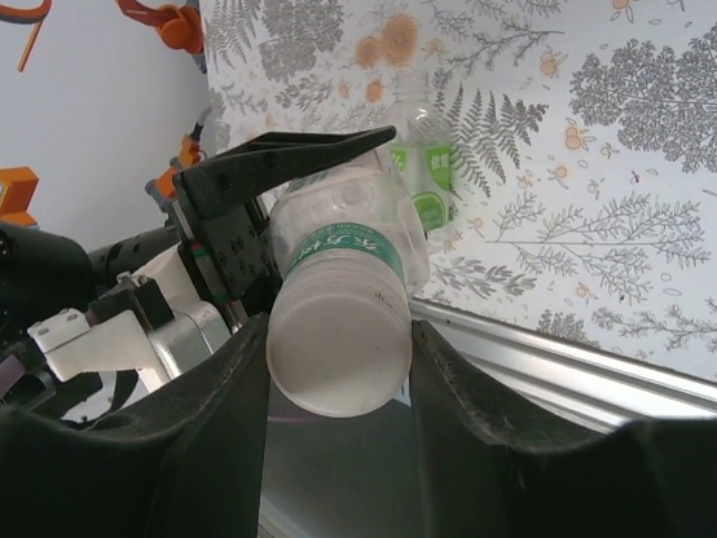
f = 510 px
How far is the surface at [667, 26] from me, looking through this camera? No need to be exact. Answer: The depth is 0.33 metres.
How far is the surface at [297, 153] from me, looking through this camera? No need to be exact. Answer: The depth is 0.24 metres.
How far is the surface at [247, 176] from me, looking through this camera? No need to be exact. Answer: The depth is 0.22 metres.
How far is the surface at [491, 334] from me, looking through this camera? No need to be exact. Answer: The depth is 0.48 metres.
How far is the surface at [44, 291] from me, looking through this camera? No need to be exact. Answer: The depth is 0.22 metres.
